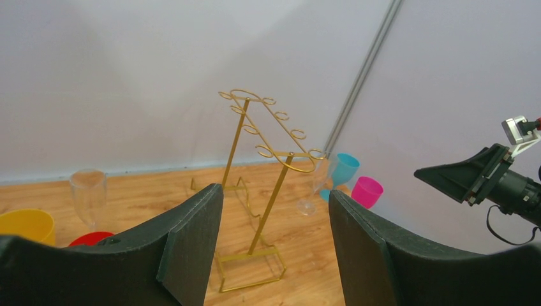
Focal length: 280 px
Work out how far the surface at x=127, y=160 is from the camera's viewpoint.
804 mm
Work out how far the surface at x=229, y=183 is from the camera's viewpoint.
900 mm
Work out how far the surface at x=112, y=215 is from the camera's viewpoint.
669 mm
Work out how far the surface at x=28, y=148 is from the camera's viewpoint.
659 mm
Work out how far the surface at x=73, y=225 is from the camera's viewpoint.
616 mm
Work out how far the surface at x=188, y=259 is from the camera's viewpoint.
94 mm
